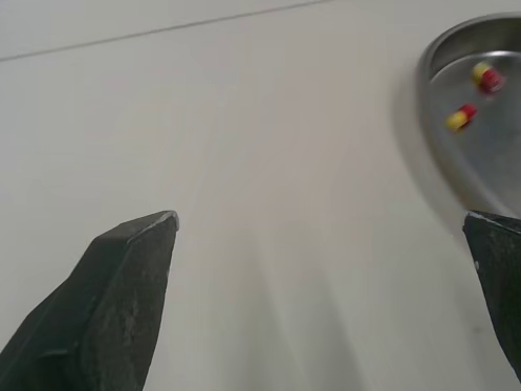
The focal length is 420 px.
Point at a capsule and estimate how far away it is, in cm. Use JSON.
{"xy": [486, 77], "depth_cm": 23.1}
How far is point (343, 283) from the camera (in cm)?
17.1
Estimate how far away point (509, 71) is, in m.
0.238
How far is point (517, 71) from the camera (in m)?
0.238
